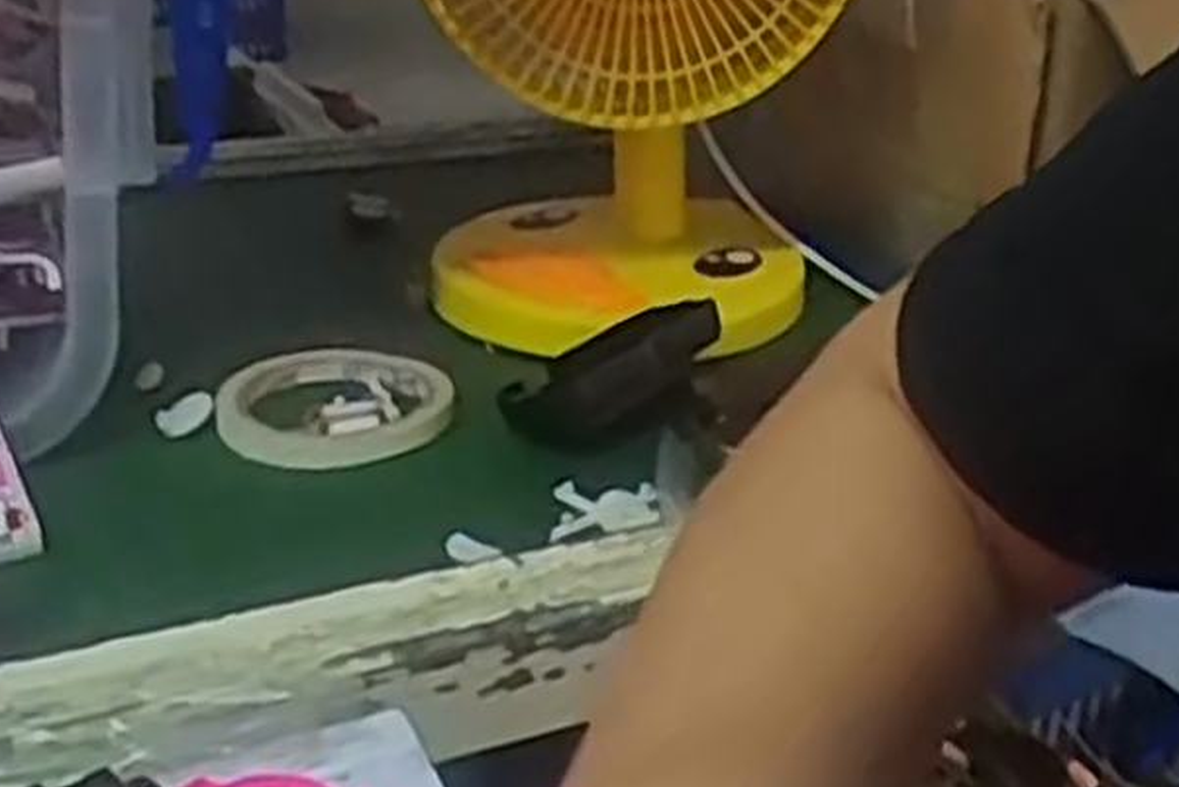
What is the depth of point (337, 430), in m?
0.682
